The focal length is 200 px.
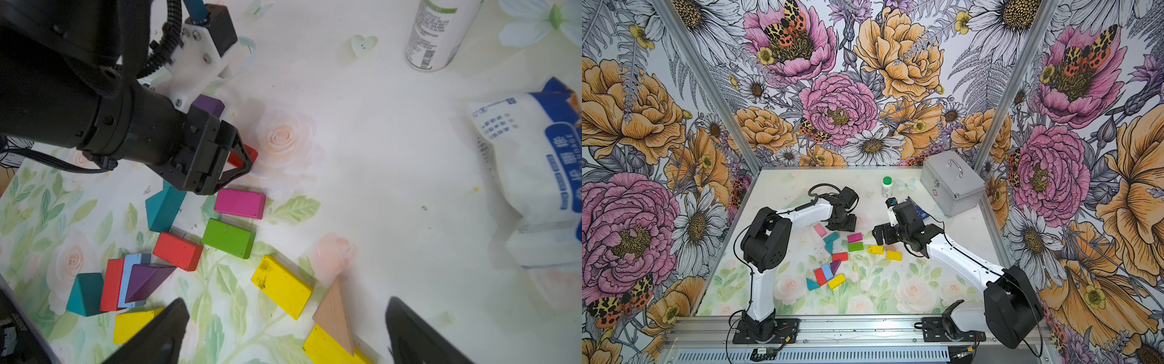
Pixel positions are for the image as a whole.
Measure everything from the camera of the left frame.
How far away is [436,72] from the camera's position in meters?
0.230

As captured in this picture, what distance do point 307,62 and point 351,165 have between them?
0.156 meters

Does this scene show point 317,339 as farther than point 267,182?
No

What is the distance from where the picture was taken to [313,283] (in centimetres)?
21.2

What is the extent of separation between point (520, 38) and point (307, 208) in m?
0.279

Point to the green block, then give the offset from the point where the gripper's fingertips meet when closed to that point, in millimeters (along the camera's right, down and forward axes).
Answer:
(228, 237), offset (-67, 0, 141)

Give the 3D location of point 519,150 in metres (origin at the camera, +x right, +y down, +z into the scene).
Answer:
(0.186, -0.030, 0.162)

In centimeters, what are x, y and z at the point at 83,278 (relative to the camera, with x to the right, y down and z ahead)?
(-26.8, 10.9, 26.9)

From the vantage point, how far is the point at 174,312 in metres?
0.084

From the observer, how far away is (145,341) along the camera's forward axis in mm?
69

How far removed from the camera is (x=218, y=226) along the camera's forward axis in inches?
9.57

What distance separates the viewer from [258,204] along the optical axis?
23.7 centimetres

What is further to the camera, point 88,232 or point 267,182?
point 88,232

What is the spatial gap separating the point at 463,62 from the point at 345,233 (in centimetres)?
21.9

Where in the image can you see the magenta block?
[239, 204]

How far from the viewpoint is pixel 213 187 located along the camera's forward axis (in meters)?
0.203

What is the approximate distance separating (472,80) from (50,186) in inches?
26.11

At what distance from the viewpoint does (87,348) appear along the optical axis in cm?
26.9

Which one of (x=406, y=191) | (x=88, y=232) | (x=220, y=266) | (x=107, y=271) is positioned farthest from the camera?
(x=88, y=232)

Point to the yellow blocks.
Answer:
(282, 287)
